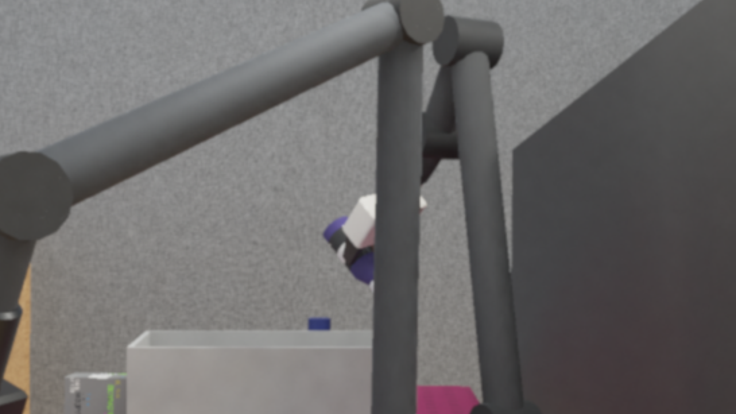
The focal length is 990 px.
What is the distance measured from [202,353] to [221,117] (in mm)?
352

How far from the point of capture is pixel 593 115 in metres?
1.456

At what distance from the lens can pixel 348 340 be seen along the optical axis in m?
1.216

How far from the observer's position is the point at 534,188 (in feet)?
6.619

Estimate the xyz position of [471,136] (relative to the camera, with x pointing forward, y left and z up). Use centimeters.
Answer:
(119.8, -12.4, 8.4)

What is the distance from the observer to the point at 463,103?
3.970 feet

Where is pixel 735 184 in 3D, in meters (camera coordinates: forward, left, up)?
(0.866, -0.317, 0.019)

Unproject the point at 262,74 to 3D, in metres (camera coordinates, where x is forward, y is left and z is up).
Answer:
(0.767, 0.082, 0.102)

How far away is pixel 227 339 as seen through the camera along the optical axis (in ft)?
3.929

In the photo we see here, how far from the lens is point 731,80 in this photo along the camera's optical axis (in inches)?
34.74

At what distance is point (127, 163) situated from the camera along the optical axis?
664mm

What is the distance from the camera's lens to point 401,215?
0.909 m

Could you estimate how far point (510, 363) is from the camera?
1143 mm
